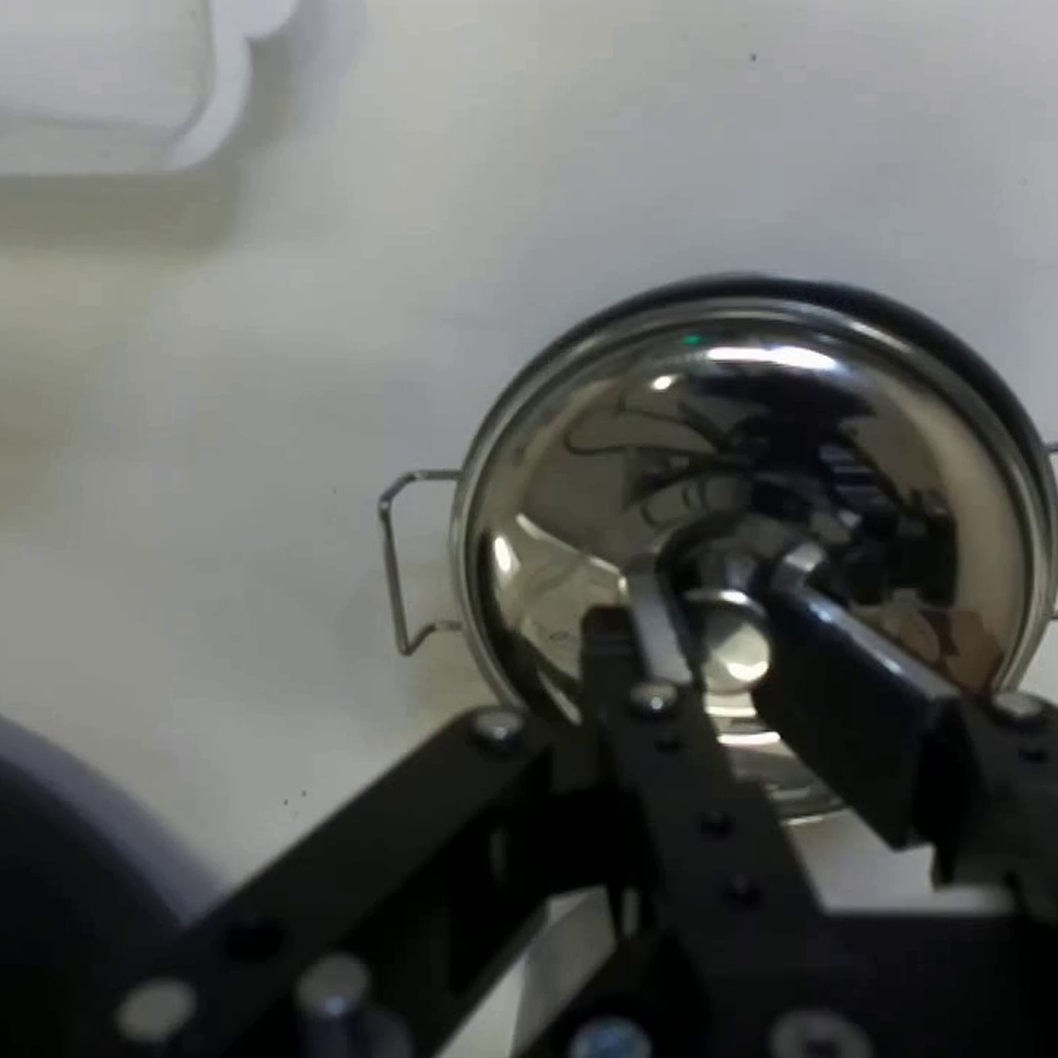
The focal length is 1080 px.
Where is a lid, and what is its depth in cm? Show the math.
Position in the image: (756, 413)
Edges: (490, 414), (1036, 639)
Span in the image = sqrt((1036 - 490)^2 + (639 - 414)^2) = 591 px
Real span: about 9.3 cm
Depth = focal length * real span / span in the image = 1080 * 9.3 / 591 = 17.0 cm
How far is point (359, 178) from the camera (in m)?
0.205
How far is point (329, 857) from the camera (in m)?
0.100
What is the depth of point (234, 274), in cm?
21.7
